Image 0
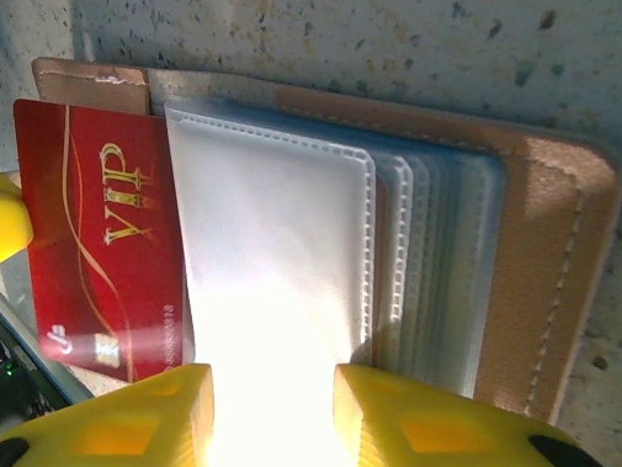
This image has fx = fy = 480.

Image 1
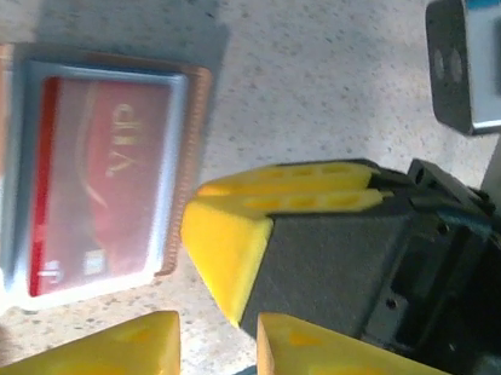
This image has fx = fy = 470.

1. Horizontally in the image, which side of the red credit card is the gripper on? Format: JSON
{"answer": "right"}
